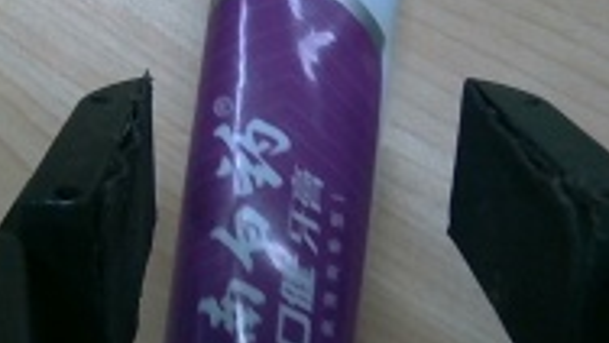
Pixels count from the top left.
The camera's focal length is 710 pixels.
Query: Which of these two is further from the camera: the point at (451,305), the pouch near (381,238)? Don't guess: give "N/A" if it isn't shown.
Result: N/A
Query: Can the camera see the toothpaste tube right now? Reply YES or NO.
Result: YES.
